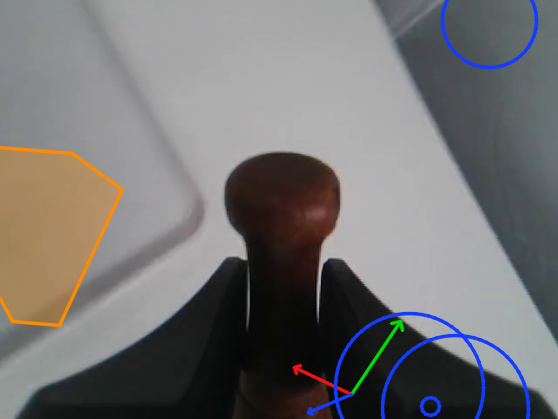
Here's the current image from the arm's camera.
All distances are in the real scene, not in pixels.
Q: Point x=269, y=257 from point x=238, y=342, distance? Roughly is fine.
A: 2 cm
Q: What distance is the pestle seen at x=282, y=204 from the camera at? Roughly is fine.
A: 10 cm
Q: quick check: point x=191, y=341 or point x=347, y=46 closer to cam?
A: Point x=191, y=341
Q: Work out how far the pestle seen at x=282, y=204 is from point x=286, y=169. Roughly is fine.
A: 1 cm
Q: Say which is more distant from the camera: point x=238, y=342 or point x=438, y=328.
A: Point x=438, y=328
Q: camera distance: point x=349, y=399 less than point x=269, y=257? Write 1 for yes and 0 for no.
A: 1
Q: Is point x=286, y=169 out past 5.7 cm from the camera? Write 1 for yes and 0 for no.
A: 1
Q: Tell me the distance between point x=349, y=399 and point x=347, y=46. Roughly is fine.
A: 41 cm
